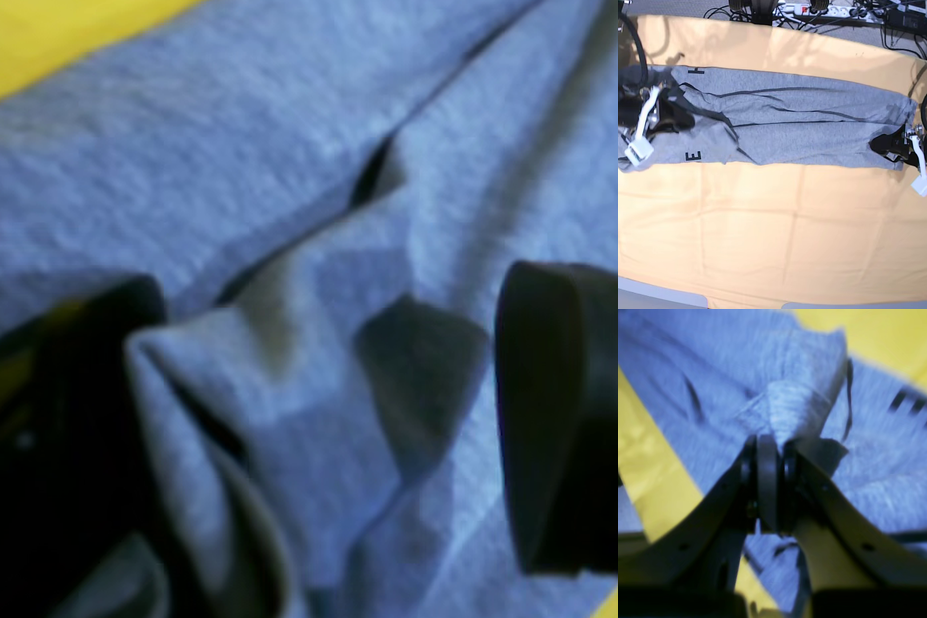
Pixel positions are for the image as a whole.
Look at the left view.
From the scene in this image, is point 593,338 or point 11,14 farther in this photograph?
point 11,14

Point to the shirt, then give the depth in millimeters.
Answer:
(308, 440), 119 millimeters

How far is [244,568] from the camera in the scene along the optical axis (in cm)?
10.9

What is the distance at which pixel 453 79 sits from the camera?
0.176 m

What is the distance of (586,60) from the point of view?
0.195 meters

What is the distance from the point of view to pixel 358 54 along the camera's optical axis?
0.549ft

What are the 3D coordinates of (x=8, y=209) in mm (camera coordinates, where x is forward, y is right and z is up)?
(117, -47, 15)

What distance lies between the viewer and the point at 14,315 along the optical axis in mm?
113

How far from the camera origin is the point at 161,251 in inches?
5.44

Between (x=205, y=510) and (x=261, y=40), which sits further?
(x=261, y=40)

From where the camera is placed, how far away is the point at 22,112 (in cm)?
13.2

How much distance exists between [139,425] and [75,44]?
7.8cm

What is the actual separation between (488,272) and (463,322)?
0.042 feet

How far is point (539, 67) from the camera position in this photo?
18.8 centimetres

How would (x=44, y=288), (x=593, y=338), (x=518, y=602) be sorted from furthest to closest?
(x=518, y=602), (x=44, y=288), (x=593, y=338)

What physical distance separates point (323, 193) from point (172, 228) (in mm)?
33

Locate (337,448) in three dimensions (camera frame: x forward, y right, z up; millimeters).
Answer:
(124, 5, -24)
